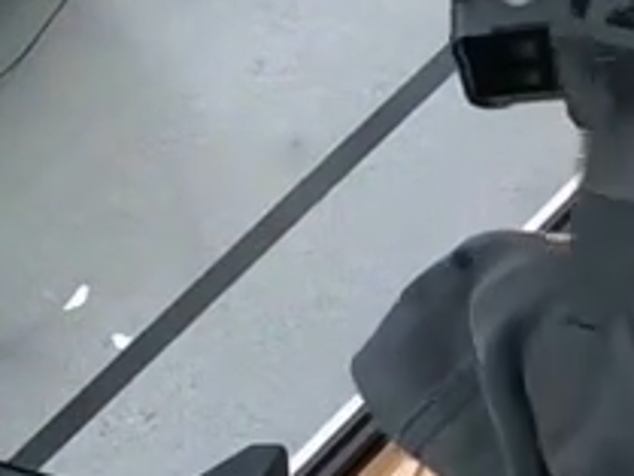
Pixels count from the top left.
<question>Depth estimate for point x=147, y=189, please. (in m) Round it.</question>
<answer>Looks like 2.08 m.</answer>
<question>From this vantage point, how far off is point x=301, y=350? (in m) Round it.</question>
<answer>Somewhere near 1.69 m.</answer>
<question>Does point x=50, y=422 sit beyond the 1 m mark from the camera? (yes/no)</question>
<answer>Yes</answer>
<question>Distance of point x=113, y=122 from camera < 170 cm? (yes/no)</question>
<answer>No</answer>
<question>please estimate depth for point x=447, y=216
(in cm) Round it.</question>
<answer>Point x=447, y=216 sits about 173 cm away.</answer>
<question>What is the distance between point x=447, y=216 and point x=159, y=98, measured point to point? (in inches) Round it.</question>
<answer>32 in or so.</answer>
